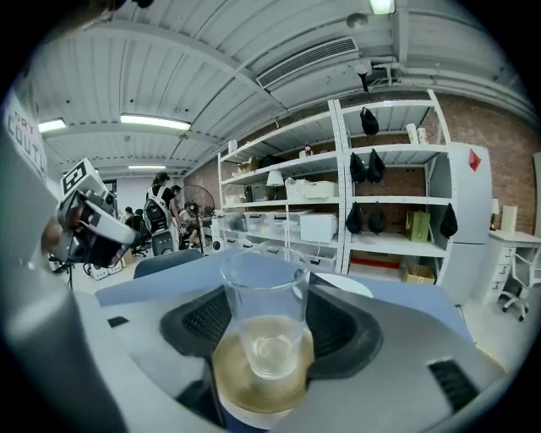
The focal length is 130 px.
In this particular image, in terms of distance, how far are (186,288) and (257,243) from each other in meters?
1.54

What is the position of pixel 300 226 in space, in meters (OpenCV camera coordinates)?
(0.298, 0.052, 1.230)

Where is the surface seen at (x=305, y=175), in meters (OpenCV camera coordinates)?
(0.535, -0.686, 1.825)

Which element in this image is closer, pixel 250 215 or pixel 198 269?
pixel 198 269

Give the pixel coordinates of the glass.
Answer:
(263, 313)

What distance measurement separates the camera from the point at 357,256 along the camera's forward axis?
1.40m

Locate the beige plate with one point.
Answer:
(253,391)

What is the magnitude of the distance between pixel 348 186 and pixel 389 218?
819mm

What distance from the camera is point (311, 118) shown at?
103.8 centimetres

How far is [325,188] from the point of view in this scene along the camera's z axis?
3.488 feet

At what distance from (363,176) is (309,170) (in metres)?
0.85

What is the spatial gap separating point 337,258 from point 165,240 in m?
1.87

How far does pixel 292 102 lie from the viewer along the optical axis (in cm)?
150.6

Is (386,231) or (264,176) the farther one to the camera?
(264,176)

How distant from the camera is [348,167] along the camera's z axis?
947mm

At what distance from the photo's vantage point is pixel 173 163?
11.817 ft

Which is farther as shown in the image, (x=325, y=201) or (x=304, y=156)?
(x=304, y=156)

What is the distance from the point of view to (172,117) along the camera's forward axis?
1661mm

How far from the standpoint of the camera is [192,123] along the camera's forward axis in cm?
204.5
